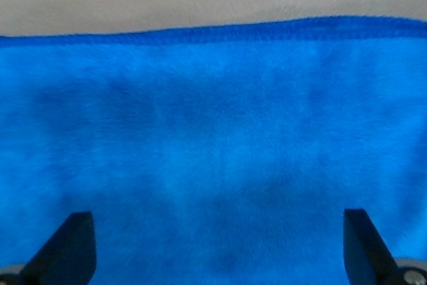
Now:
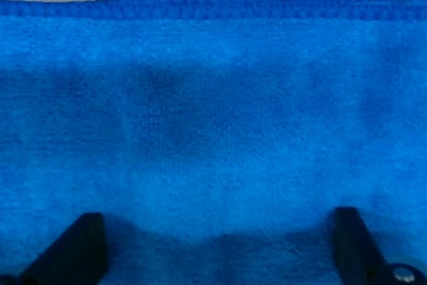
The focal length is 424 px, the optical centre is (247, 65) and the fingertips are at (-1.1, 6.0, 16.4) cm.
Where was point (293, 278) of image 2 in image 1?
[268, 208]
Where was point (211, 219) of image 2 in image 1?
[213, 170]
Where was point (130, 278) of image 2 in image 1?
[161, 210]
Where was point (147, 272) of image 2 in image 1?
[173, 205]
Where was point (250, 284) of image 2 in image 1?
[240, 212]
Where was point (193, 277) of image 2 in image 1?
[203, 207]
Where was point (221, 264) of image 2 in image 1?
[220, 199]
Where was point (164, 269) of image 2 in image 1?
[183, 202]
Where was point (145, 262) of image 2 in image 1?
[171, 198]
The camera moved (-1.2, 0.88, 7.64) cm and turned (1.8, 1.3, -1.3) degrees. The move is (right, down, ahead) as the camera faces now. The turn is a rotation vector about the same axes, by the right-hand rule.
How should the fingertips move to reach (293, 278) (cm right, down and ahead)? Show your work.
Same point in image 1: (268, 208)
Lens distortion: small
Corrected for the turn = (268, 208) rotated by (-1.8, -1.3, 1.3) degrees = (255, 223)
Shift in y = 223 - 278 = -55 px
Pixels from centre = 223 - 65 = 158 px
Depth = (focal length * move down - pixels from centre * move ahead) / shift = (424 * 0.88 - 158 * 7.64) / (-55) = (373.12 - 1207.12) / (-55) = -834 / (-55) = 15.2 cm
Right of the camera = (x - centre x) * depth / focal length = (293 - 247) * 15.2 / 424 = 1.6 cm
Down from the camera = (y - centre y) * depth / focal length = (278 - 65) * 15.2 / 424 = 7.6 cm
Offset = (right, down, depth) - fingertips = (1.6, 7.6, 15.2) - (-1.1, 6.0, 16.4) = (2.7, 1.6, -1.2) cm
Between the fingers? maybe
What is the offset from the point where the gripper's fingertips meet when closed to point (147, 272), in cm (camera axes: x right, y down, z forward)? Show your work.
Same point in image 1: (173, 205)
Lens distortion: small
Corrected for the turn = (173, 205) rotated by (-1.8, -1.3, 1.3) degrees = (159, 219)
Shift in y = 219 - 272 = -53 px
Pixels from centre = 219 - 65 = 154 px
Depth = (focal length * move down - pixels from centre * move ahead) / shift = (424 * 0.88 - 154 * 7.64) / (-53) = (373.12 - 1176.56) / (-53) = -803.44 / (-53) = 15.2 cm
Right of the camera = (x - centre x) * depth / focal length = (147 - 247) * 15.2 / 424 = -3.6 cm
Down from the camera = (y - centre y) * depth / focal length = (272 - 65) * 15.2 / 424 = 7.4 cm
Offset = (right, down, depth) - fingertips = (-3.6, 7.4, 15.2) - (-1.1, 6.0, 16.4) = (-2.5, 1.4, -1.2) cm
Between the fingers? maybe
